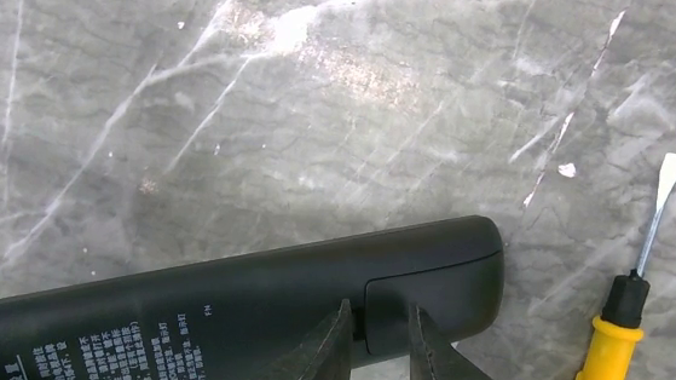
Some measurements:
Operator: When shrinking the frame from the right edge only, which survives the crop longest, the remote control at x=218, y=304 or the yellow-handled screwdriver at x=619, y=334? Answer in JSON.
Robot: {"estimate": "the remote control"}
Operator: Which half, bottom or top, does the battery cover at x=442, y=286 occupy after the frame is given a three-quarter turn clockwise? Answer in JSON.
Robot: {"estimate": "top"}
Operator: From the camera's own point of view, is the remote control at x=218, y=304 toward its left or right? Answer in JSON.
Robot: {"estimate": "left"}
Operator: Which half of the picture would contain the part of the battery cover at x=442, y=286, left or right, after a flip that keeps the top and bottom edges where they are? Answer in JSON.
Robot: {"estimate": "left"}
